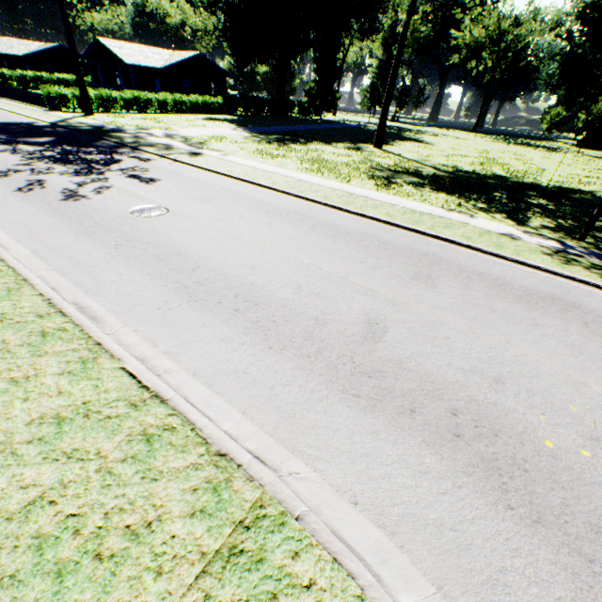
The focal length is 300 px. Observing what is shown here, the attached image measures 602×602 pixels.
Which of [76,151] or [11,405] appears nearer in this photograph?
[11,405]

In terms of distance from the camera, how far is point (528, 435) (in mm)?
3936

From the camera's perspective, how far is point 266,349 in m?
4.86

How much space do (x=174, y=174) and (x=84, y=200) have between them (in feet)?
15.0

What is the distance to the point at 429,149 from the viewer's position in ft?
97.1

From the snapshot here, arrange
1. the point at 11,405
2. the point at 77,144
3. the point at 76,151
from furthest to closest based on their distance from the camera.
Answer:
the point at 77,144 > the point at 76,151 > the point at 11,405

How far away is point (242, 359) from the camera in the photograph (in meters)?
4.64

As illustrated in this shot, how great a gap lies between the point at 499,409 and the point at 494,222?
9407mm

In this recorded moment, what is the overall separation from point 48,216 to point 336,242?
8.09 m

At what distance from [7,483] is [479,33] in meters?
70.9

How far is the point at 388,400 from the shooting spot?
13.9 ft

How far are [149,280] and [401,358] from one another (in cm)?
513

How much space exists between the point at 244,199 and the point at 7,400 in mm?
9140

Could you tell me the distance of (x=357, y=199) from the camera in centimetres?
1212

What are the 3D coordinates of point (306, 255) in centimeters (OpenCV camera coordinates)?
(13, -118, 779)

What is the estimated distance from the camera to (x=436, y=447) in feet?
12.1

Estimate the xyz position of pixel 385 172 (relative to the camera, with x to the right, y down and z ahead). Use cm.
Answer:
(499, -760, 1783)

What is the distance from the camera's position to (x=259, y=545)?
8.81 feet

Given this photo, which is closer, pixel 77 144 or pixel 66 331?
pixel 66 331

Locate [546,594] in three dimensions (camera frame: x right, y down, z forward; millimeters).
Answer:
(2159, 2572, 2643)

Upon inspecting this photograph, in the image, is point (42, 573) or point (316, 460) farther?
point (316, 460)

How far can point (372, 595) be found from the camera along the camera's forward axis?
2.47 meters

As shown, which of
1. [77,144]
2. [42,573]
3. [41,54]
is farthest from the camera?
[41,54]
